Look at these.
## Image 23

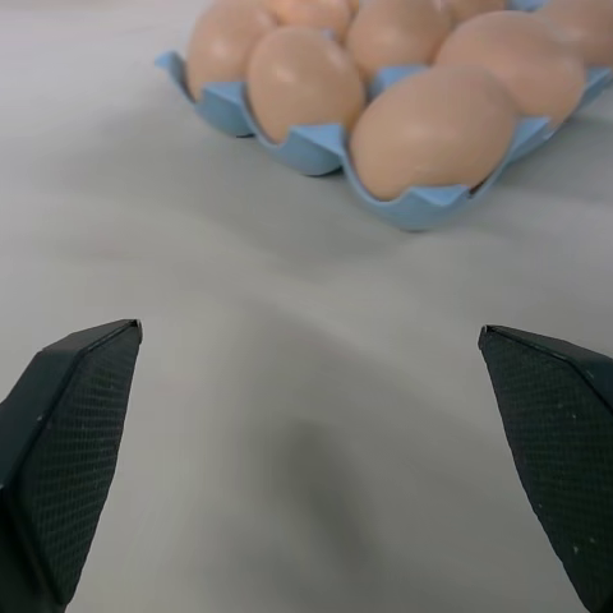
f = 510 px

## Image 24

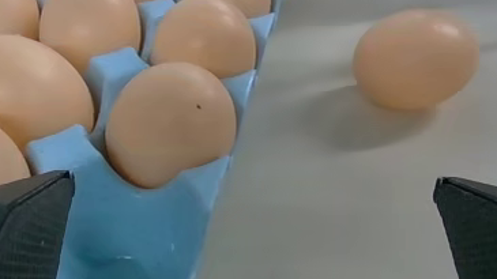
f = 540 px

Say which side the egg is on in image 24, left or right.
left
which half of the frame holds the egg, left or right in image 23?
right
